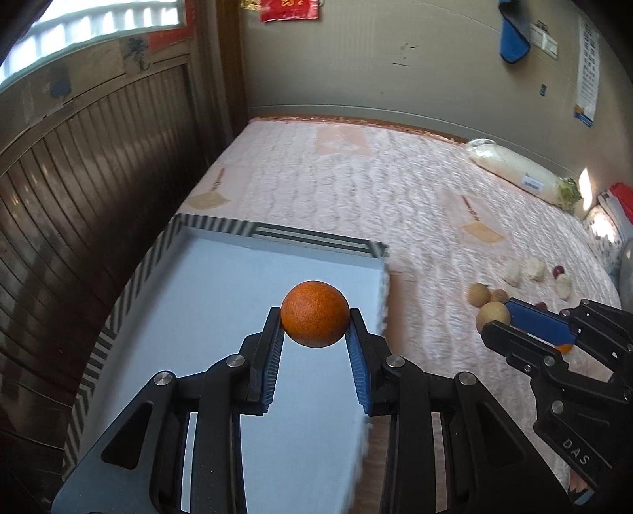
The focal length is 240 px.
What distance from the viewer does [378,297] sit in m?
0.215

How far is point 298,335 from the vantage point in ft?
0.337

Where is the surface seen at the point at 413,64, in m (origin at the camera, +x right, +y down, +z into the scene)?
(0.291, -0.567, 0.496)

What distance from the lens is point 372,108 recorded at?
2.062 ft

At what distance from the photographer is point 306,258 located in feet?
0.799

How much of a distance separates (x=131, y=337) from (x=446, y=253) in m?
0.349

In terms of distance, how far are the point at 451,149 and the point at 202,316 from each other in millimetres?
562

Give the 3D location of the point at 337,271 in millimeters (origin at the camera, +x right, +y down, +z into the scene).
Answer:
(23, 12, 234)

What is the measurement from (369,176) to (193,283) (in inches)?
11.09

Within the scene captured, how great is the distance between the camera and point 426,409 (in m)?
0.054

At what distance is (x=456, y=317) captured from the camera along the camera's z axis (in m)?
0.203

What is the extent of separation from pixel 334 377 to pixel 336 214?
0.618 ft

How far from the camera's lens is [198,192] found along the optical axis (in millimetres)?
326

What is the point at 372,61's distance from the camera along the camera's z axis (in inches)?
20.16

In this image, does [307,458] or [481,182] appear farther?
[481,182]

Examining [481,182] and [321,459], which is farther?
[481,182]

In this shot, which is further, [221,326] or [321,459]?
[221,326]
